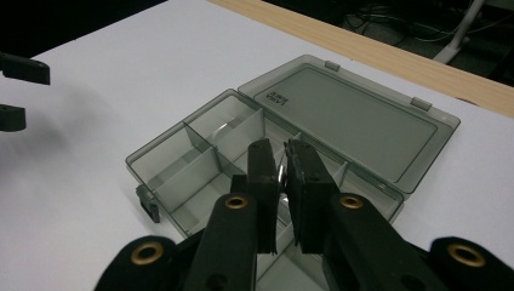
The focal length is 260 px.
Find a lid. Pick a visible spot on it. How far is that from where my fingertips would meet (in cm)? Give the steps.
Where the fingertips would meet: pixel (277, 160), depth ≈ 11.2 cm
Lid: pixel (386, 130), depth ≈ 28.0 cm
Ahead = object depth - fingertip depth = 28.0 - 11.2 = 16.8 cm
Right of the fingertips ≈ 12.9 cm
Down from the fingertips ≈ -2.2 cm
Distance = √(ahead² + right² + down²) = √(16.8² + 12.9² + (-2.2)²) = 21.3 cm
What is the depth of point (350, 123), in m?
0.291
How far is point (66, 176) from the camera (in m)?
0.280
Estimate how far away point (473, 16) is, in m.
1.272
